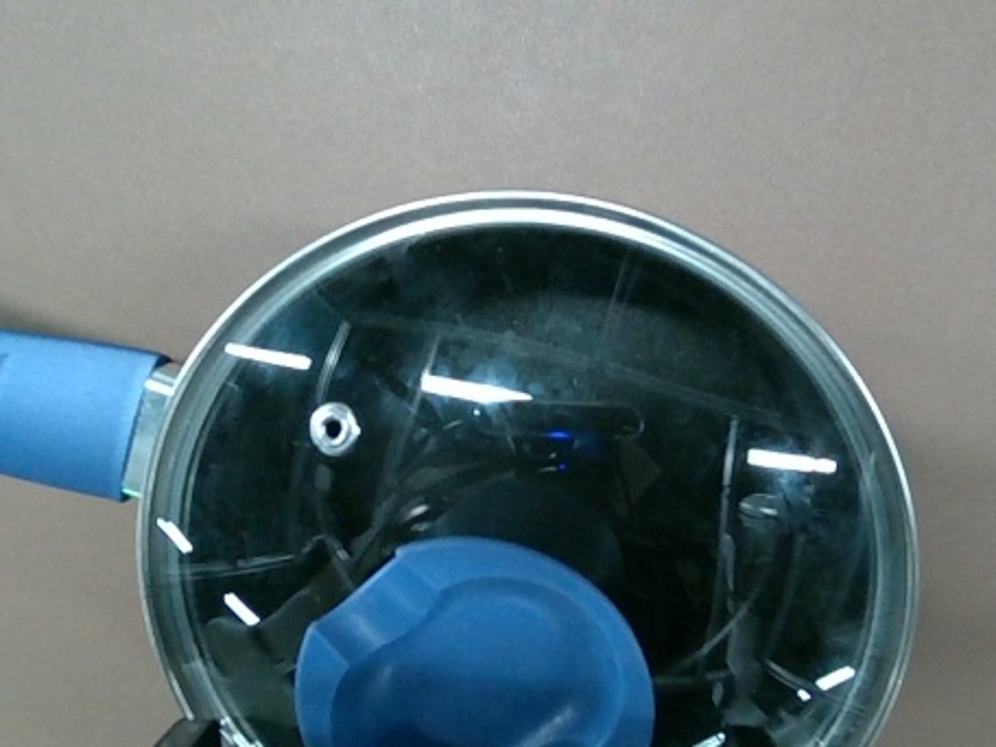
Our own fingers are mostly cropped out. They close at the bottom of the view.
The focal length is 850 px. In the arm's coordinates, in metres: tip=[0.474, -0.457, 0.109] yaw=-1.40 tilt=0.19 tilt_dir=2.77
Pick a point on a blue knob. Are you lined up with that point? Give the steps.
Blue knob: at (479, 693)
Going straight down, the gripper lands at: (475, 740)
Offset right in the picture ~ 0.003 m
Offset up in the picture ~ 0.020 m
Picture right, in the arm's axes = (cos(yaw), sin(yaw)) = (cos(-1.40), sin(-1.40)) = (0.170, -0.985)
Picture up, in the arm's axes = (-sin(yaw), cos(yaw)) = (0.985, 0.170)
Move = offset right * picture right + offset up * picture up = 0.003 * (0.170, -0.985) + 0.020 * (0.985, 0.170) = (0.020, 0.000) m
New position = tip + move = (0.474, -0.457) + (0.020, 0.000) = (0.494, -0.457) m
Distance to move = sqrt(0.020**2 + 0.000**2) = 0.02000 m
Lined up (within 0.02 m)? 0.02000 >= 0.02, so no
